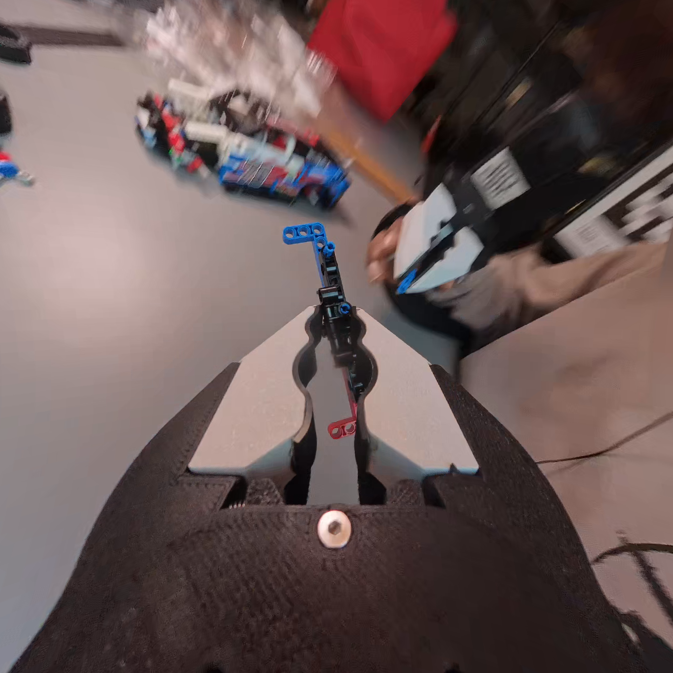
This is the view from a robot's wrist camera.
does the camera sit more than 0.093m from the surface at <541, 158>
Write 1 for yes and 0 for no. 1
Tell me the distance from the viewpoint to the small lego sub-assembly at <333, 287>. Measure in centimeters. 14.4cm.
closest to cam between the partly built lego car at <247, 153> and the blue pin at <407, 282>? The blue pin.
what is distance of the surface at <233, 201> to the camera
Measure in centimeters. 31.5cm.
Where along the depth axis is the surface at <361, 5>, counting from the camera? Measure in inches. 27.4in.
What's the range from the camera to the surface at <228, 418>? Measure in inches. 3.0in.
